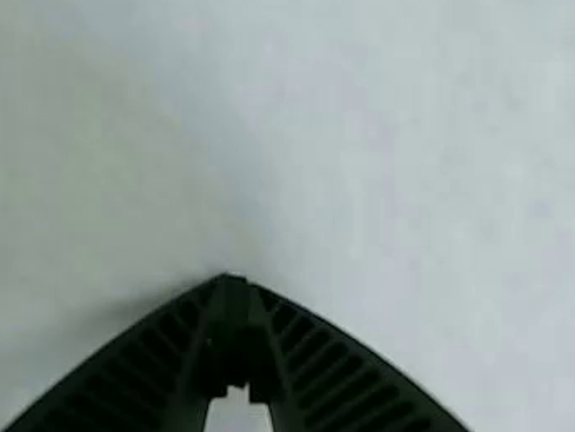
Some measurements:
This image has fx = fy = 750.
How far from the camera would you say the point at (94,42) is in centimeters? Reply in plain English.

Maybe 11.8 cm.

How far from the camera would you say the point at (495,431) is in centimeters? Reply in plain English.

Maybe 13.5 cm.

How far from the camera would you say the point at (449,382) is in centimeters? Reply in plain English.

Maybe 13.3 cm.

How far from the camera would you say the point at (449,246) is in centimeters? Reply in plain English.

Maybe 12.7 cm.

